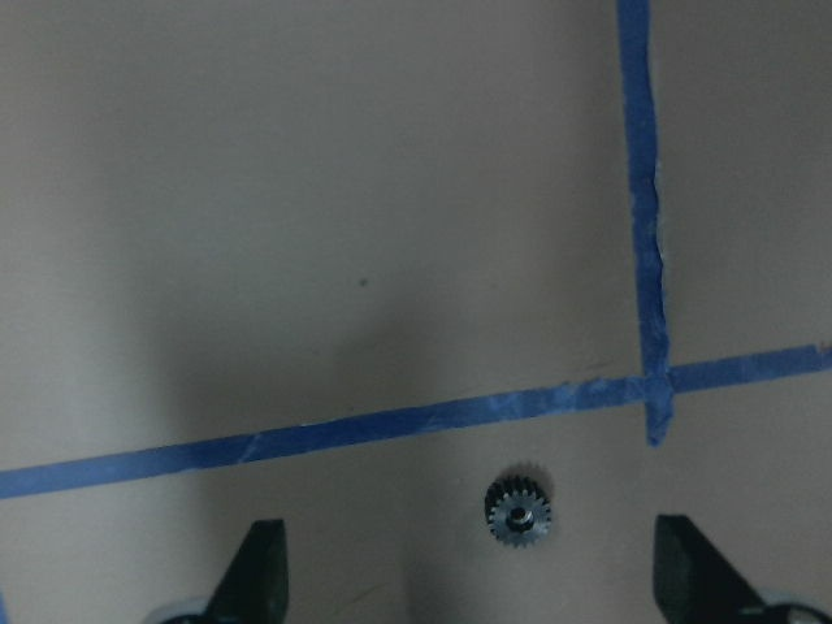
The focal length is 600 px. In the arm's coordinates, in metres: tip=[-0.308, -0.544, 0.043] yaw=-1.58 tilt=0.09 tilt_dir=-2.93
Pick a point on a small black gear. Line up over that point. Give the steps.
Small black gear: pixel (518, 510)
Going straight down, the gripper lands at: (452, 454)
Gap right in the picture ≈ 0.022 m
Gap up in the picture ≈ -0.018 m
Picture right, in the arm's axes = (cos(yaw), sin(yaw)) = (cos(-1.58), sin(-1.58)) = (-0.009, -1.000)
Picture up, in the arm's axes = (-sin(yaw), cos(yaw)) = (1.000, -0.009)
Move = gap right × picture right + gap up × picture up = 0.022 × (-0.009, -1.000) + (-0.018) × (1.000, -0.009) = (-0.018, -0.022) m
Target = tip + move = (-0.308, -0.544) + (-0.018, -0.022) = (-0.326, -0.566) m
Distance to move = √((-0.018)² + (-0.022)²) = 0.028 m
Lined up before the move (within 0.02 m)? 0.028 ≥ 0.02, so no
